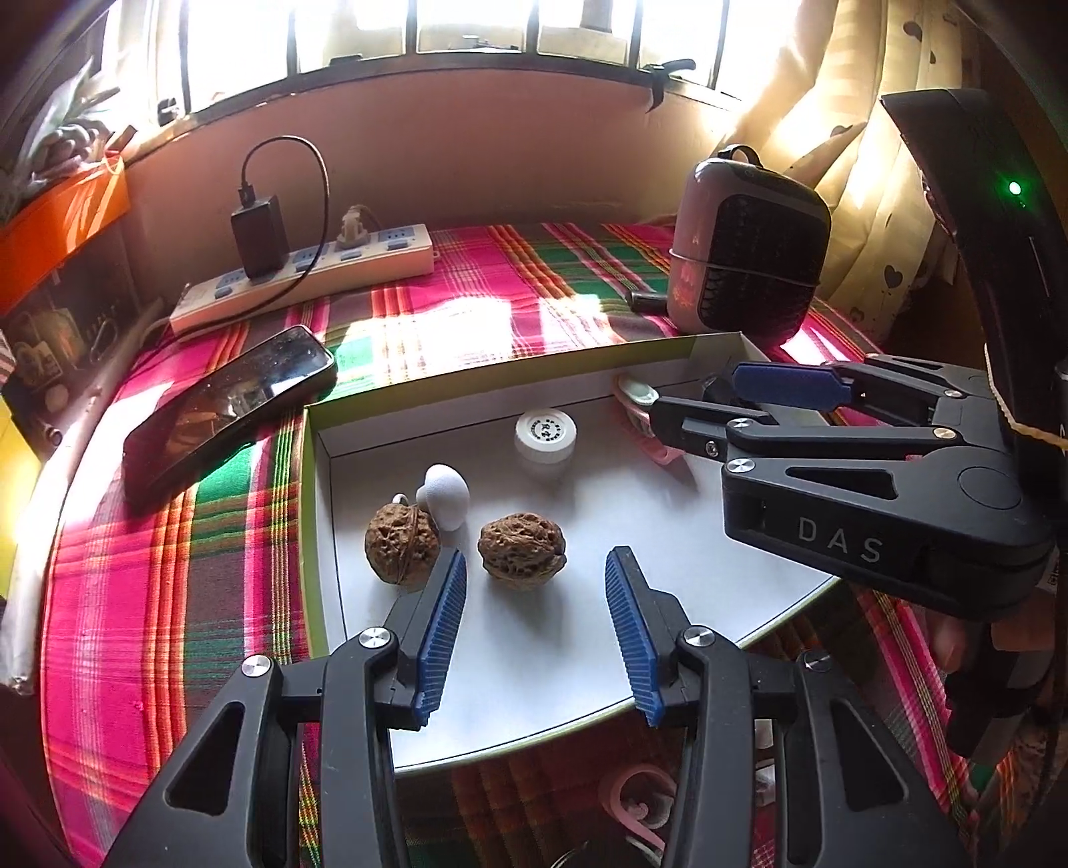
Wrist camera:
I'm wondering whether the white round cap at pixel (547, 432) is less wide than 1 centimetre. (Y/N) N
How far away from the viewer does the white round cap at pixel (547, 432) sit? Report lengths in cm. Maybe 17.7 centimetres.
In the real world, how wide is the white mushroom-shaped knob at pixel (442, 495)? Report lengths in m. 0.023 metres or so.
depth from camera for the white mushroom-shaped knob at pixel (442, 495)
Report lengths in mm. That's 149 millimetres.
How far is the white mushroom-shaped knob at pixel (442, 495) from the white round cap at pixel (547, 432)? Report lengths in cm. ~5.4 centimetres
